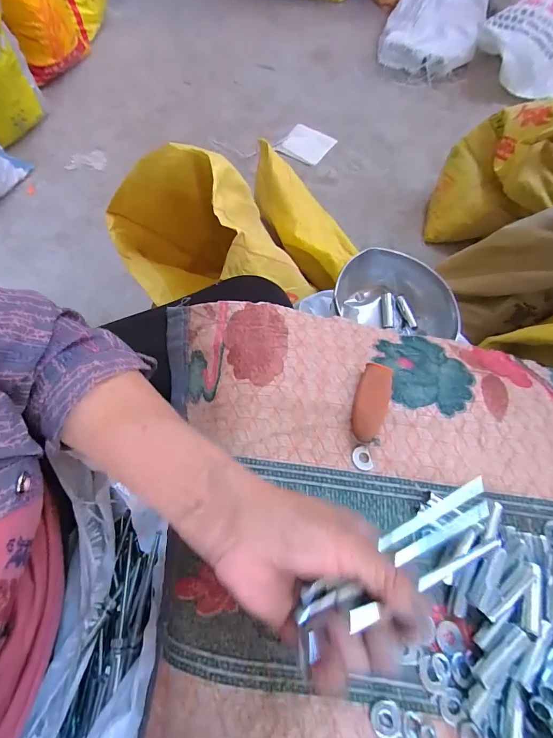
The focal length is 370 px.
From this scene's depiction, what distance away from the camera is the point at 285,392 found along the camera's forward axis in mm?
329

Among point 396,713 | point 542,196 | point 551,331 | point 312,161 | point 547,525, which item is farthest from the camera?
point 312,161

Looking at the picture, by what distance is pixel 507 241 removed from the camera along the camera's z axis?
0.722m

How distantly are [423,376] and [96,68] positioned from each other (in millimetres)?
1380

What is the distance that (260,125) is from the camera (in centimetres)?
115.6

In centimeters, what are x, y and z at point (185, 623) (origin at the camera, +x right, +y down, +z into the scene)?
(-7.0, 17.9, 27.7)

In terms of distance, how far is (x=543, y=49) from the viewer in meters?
1.169

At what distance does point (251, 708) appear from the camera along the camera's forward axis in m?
0.258

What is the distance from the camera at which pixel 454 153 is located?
3.279 feet

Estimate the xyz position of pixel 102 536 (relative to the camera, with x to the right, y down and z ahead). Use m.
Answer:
(-0.161, 0.147, 0.330)

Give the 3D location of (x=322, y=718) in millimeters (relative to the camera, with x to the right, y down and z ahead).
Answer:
(25, 221, 267)

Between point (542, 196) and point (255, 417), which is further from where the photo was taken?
point (542, 196)

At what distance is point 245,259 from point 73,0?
116.6cm

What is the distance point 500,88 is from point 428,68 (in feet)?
0.825

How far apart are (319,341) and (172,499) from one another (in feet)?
0.650

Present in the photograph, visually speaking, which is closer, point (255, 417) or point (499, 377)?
point (255, 417)

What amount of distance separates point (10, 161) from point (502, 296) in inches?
48.84

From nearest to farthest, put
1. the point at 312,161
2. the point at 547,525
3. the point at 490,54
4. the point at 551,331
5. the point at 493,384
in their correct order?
the point at 547,525 → the point at 493,384 → the point at 551,331 → the point at 312,161 → the point at 490,54

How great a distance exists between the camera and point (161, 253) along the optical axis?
70.4cm

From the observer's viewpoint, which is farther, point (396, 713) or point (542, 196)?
point (542, 196)

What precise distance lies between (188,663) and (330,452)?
0.576 ft

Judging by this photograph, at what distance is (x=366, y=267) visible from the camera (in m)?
0.479

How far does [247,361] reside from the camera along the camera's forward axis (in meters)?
0.340
